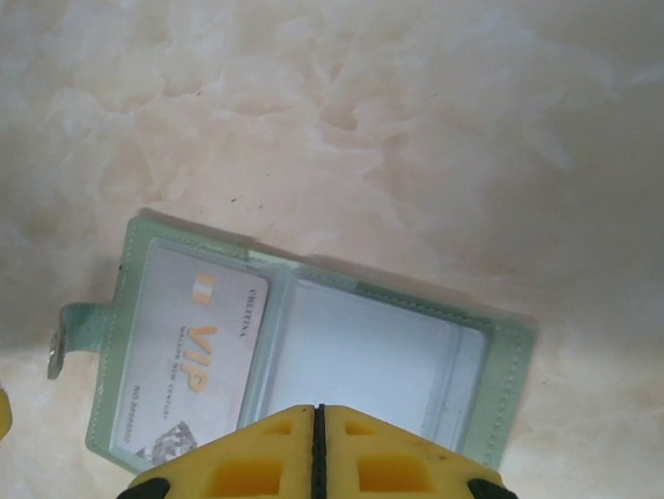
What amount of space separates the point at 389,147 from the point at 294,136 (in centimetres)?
3.6

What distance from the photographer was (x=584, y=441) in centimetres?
13.5

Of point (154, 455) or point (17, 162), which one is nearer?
point (154, 455)

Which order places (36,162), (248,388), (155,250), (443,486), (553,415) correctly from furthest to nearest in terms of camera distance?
(36,162), (155,250), (248,388), (553,415), (443,486)

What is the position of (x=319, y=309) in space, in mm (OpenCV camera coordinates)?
(-4, 21, 162)

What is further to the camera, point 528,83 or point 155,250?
point 155,250

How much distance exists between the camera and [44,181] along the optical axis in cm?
21.2

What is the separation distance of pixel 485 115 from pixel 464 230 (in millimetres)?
38

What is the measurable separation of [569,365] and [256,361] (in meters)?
0.10

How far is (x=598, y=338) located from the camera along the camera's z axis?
135mm

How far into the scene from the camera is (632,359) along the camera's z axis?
5.19 inches

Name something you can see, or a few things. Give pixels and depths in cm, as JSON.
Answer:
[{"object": "holder", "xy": [504, 368], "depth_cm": 14.3}]

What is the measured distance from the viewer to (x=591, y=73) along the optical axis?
5.43 inches

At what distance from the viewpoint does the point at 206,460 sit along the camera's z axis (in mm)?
68

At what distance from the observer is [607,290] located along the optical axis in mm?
135

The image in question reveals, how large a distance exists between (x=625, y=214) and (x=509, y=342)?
0.05 metres

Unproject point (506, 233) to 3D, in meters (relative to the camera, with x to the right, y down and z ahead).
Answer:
(0.055, -0.005, 0.144)

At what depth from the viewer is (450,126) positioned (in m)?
0.15
